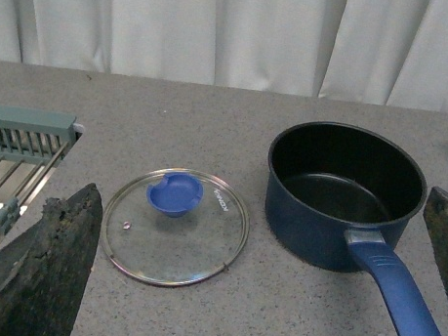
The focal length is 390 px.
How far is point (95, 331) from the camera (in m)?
0.342
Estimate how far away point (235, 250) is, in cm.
42.4
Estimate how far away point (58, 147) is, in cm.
63.0
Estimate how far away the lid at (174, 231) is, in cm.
41.7
